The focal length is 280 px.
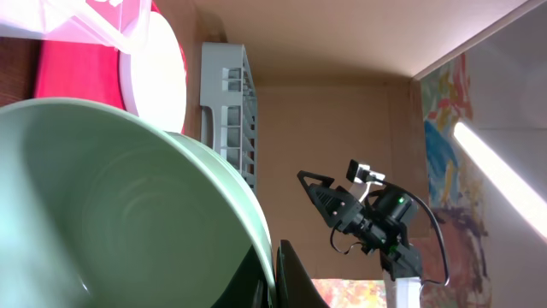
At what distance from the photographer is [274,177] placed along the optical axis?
3.690 ft

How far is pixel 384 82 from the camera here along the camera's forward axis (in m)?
1.066

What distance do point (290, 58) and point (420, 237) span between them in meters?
0.839

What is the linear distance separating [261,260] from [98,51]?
0.304 m

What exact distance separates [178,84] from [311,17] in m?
0.386

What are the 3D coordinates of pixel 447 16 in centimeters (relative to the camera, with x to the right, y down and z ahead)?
(41.1, -32.7, 65.0)

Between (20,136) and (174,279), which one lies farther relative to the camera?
(174,279)

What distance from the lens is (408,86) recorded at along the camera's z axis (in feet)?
3.603

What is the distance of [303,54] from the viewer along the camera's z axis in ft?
2.823

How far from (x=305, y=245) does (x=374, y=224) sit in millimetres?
610

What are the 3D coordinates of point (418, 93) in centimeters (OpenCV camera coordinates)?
(57.1, -24.2, 109.0)

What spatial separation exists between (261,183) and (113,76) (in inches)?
33.59

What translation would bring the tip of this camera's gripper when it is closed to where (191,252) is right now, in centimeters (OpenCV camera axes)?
(-3.3, 0.7, 2.0)

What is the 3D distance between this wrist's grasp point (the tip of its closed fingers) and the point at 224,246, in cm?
2.6

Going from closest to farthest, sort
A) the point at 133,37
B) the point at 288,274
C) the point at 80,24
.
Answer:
the point at 288,274 → the point at 80,24 → the point at 133,37

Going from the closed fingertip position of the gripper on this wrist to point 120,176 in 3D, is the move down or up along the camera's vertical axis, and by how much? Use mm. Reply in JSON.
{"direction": "up", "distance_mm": 25}

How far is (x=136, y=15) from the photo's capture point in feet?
0.545

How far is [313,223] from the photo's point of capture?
3.609 feet

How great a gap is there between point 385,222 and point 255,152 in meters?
0.683

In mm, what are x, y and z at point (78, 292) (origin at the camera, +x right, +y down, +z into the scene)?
(-83, 58, 116)

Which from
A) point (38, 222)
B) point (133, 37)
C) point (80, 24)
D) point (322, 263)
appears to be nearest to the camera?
point (38, 222)

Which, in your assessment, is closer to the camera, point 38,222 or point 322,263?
point 38,222

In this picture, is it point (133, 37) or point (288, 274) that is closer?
point (288, 274)

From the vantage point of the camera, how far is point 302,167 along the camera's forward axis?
1.114m

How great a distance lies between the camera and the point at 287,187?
111.8cm

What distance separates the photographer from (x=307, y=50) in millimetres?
835

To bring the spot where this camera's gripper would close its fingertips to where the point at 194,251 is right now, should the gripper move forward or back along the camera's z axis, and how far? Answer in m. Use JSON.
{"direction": "forward", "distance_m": 0.020}
